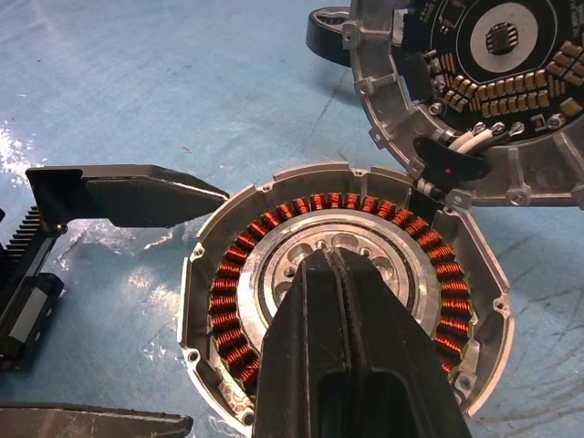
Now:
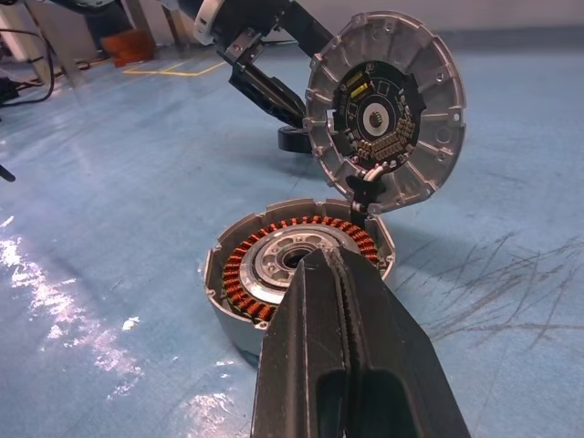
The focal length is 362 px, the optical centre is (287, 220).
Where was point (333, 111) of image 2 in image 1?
[407, 13]
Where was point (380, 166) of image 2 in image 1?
[488, 129]
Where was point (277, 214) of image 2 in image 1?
[291, 186]
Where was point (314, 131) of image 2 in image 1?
[363, 49]
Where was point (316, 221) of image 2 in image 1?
[353, 204]
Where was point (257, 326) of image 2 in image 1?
hidden
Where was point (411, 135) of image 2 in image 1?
[582, 81]
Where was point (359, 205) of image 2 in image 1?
[430, 187]
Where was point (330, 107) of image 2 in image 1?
[405, 4]
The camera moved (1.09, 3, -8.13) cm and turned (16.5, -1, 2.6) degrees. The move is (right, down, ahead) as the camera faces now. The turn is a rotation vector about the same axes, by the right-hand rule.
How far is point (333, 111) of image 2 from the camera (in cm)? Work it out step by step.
Same point in image 1: (407, 13)
Lens distortion: small
Corrected for the turn = (407, 13) rotated by (-16.5, 1, -2.6) degrees = (394, 129)
Shift in x = 394 - 333 = 61 px
Pixels from centre = 394 - 287 = 107 px
Depth = (focal length × move right - pixels from centre × move ahead) / shift = (362 × 1.09 - 107 × (-8.13)) / 61 = (394.58 - (-869.91)) / 61 = 1264.49 / 61 = 20.7 cm
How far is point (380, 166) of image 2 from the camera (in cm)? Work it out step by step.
Same point in image 1: (488, 129)
Lens distortion: small
Corrected for the turn = (488, 129) rotated by (-16.5, 1, -2.6) degrees = (488, 226)
Shift in x = 488 - 380 = 108 px
Pixels from centre = 488 - 287 = 201 px
Depth = (focal length × move right - pixels from centre × move ahead) / shift = (362 × 1.09 - 201 × (-8.13)) / 108 = (394.58 - (-1634.13)) / 108 = 2028.71 / 108 = 18.8 cm
